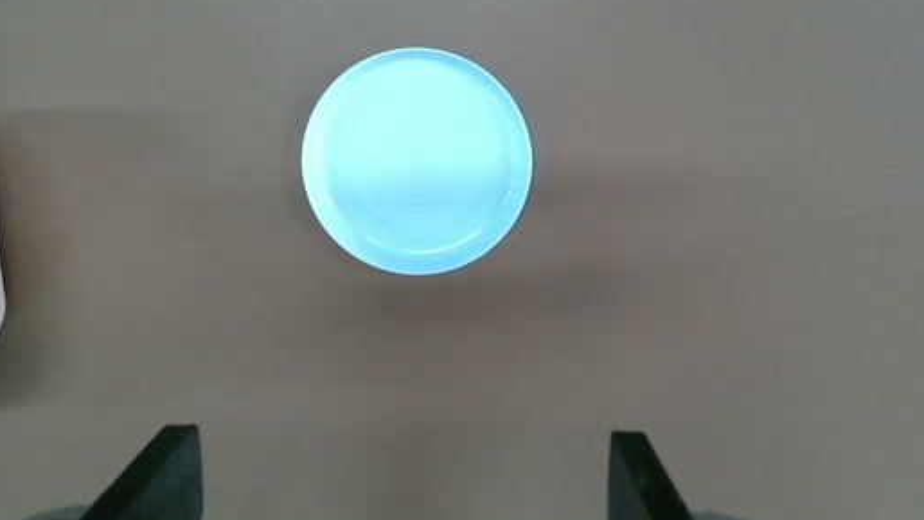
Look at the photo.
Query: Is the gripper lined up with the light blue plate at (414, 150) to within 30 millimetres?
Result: no
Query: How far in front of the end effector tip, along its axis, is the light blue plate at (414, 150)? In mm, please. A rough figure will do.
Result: about 415 millimetres
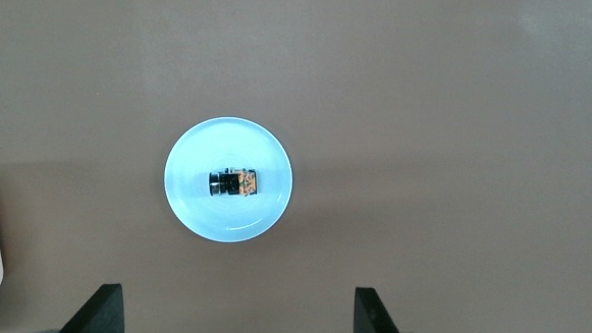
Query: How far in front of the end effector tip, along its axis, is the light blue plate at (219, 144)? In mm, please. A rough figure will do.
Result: about 420 millimetres
